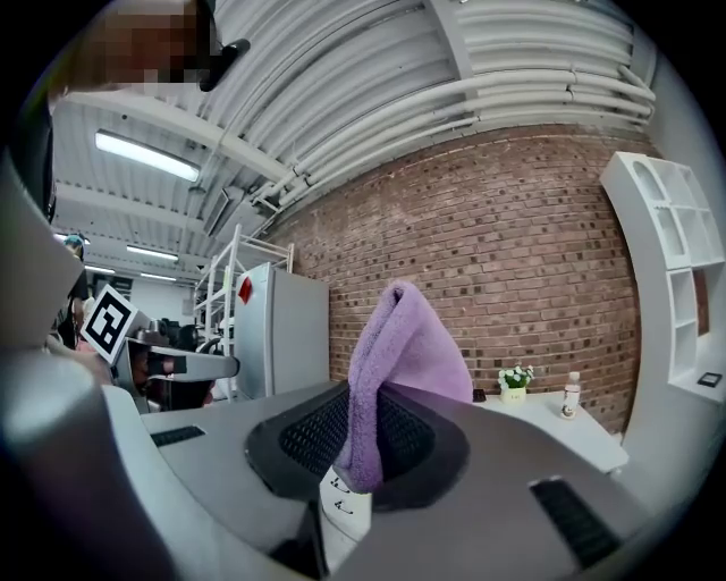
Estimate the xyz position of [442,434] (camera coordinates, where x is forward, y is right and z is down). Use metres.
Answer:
(0.052, 0.031, 0.053)

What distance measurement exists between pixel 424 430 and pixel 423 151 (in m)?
1.684

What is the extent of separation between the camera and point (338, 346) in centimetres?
132.5

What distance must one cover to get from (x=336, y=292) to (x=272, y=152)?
1662mm

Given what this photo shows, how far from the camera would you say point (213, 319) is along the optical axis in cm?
221.9

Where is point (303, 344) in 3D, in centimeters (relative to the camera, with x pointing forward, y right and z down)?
(108.1, -40.0, 32.3)

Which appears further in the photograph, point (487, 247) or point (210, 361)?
point (487, 247)

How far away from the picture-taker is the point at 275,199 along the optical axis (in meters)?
1.680

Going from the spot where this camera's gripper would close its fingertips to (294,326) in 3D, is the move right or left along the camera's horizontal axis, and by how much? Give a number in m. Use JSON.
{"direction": "left", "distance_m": 0.432}

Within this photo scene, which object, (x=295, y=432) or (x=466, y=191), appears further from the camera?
(x=466, y=191)

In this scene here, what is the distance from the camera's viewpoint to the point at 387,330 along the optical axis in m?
0.101

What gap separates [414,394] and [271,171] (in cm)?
215.3

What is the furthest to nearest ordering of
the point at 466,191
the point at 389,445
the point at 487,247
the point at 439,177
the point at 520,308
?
1. the point at 439,177
2. the point at 466,191
3. the point at 487,247
4. the point at 520,308
5. the point at 389,445

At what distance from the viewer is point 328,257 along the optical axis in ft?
4.908

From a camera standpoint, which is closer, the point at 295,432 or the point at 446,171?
the point at 295,432

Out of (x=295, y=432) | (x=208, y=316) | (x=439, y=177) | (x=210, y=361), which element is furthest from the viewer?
(x=208, y=316)

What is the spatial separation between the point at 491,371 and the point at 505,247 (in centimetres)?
69.4

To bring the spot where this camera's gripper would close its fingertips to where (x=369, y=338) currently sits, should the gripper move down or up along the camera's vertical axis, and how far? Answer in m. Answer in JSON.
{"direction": "up", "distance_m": 0.026}

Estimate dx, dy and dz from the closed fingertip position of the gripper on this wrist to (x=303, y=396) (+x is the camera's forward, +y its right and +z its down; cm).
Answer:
(-2.8, -2.4, -0.1)

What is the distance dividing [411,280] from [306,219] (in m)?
1.387

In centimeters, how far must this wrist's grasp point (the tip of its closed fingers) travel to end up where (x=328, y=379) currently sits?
131.2

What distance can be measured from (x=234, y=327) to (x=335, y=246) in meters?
1.047

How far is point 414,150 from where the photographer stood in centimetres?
115.0

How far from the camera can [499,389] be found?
0.716 metres

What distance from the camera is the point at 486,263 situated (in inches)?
33.14

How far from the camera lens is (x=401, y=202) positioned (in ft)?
3.843

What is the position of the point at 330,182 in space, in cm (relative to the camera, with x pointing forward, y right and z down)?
(152.6, -33.2, -115.1)
